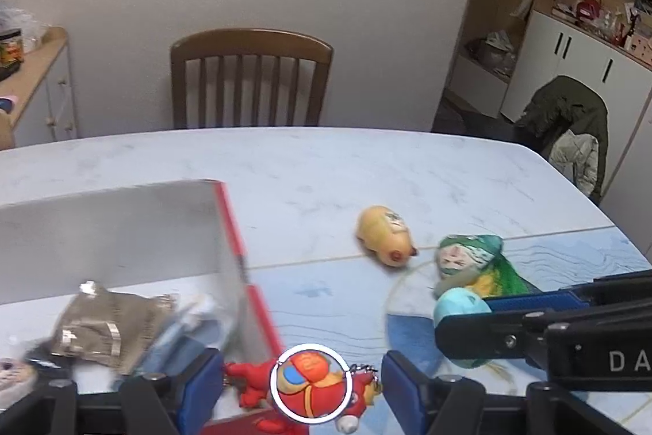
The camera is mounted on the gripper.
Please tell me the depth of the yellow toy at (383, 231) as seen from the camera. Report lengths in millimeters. 442 millimeters
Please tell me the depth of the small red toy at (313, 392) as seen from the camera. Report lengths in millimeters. 143 millimeters
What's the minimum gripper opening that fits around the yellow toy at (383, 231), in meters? 0.046 meters
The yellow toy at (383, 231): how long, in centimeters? 7.3 centimeters
